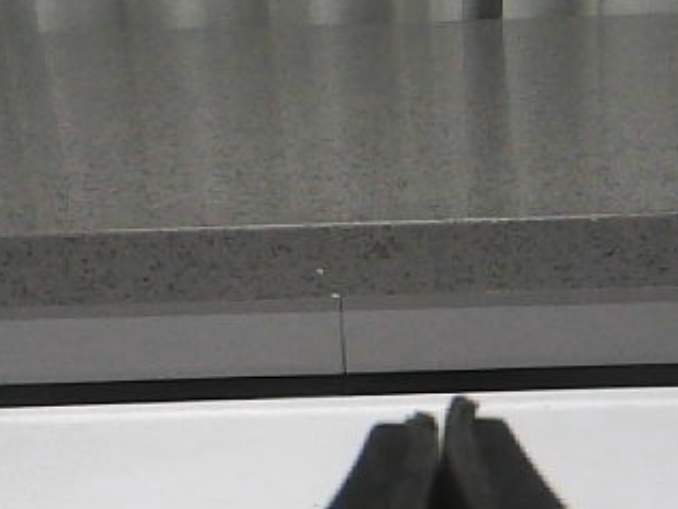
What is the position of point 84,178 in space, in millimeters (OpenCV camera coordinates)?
(-144, -43, 615)

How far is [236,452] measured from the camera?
1.658 feet

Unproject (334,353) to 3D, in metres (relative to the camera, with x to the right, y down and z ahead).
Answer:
(-0.002, 0.052, 0.551)

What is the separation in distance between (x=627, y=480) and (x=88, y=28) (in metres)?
0.85

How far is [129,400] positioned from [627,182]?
288mm

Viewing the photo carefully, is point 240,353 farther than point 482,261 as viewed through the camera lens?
Yes

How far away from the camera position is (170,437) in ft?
1.72

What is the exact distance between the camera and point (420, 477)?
0.11m

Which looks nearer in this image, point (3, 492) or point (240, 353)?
point (3, 492)

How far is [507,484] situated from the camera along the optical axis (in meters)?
0.10

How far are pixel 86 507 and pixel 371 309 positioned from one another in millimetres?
162

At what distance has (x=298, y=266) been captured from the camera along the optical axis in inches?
20.44

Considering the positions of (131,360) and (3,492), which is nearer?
(3,492)

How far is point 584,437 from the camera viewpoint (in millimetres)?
489

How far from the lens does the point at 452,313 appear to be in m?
0.53

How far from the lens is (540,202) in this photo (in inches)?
20.39

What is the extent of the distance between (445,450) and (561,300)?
1.376 feet

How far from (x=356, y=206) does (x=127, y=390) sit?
0.16 m

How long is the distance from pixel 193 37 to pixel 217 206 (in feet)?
1.81

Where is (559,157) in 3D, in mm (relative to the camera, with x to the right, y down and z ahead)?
(126, -56, 592)

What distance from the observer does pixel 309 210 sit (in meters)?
0.53
